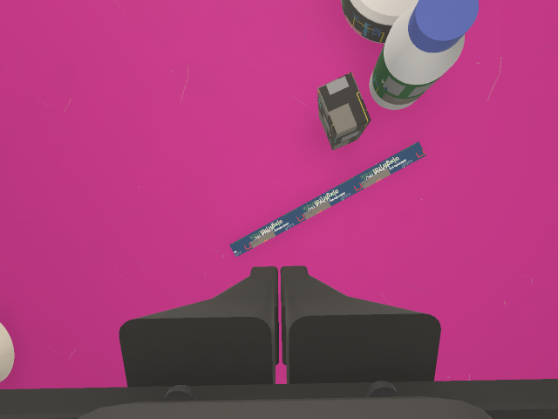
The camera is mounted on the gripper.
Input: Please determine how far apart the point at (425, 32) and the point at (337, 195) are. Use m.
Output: roughly 0.134 meters
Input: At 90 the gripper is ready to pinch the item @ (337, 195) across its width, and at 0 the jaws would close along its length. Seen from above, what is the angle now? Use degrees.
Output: roughly 28 deg
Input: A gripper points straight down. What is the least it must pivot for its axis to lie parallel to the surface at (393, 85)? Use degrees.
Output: roughly 0 deg
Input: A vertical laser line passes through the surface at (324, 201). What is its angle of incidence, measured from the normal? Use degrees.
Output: roughly 0 deg
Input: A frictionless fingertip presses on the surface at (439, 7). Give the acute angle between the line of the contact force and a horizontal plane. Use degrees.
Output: roughly 90 deg
